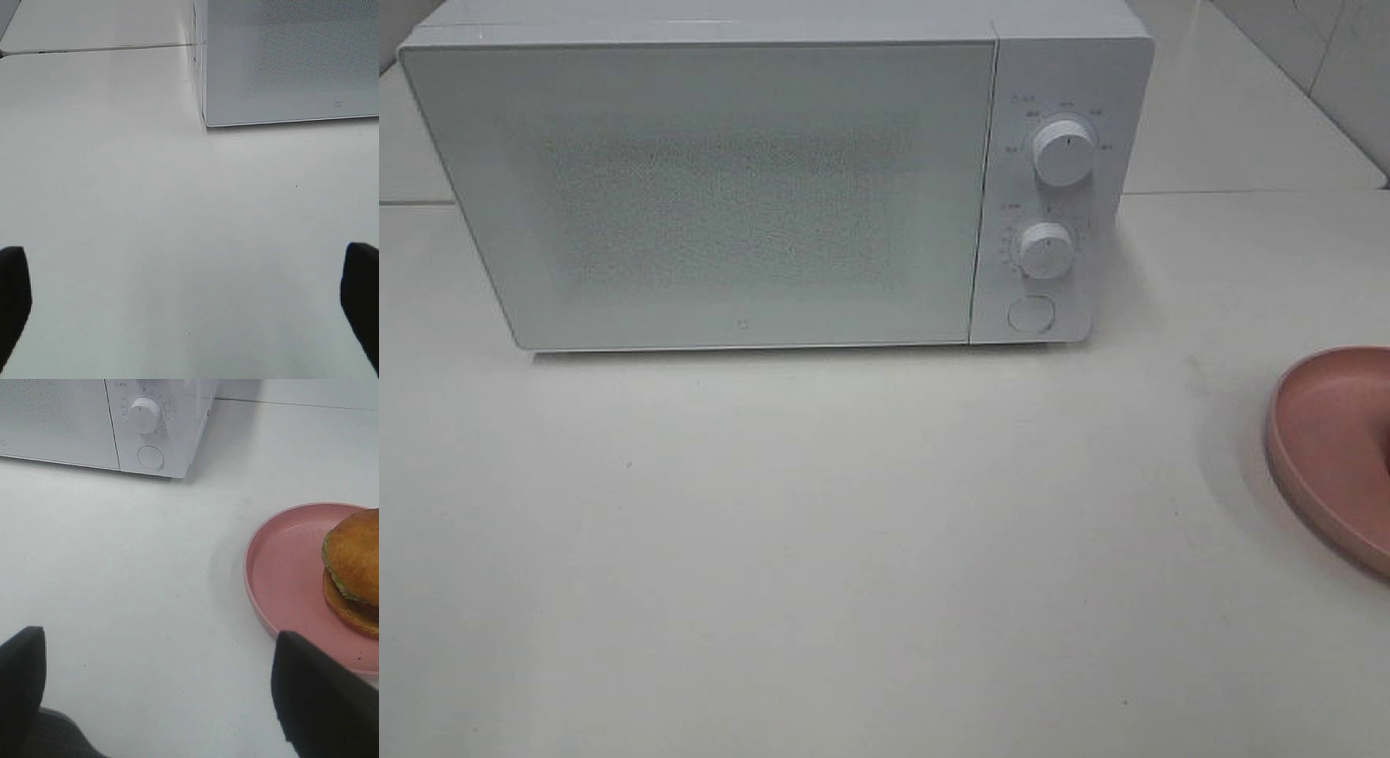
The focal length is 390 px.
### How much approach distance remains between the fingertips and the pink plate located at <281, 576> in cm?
~28.4 cm

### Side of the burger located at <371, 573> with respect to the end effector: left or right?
Right

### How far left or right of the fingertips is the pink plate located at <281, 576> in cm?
13.4 cm right

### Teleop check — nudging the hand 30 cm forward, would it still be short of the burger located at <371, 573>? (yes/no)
No

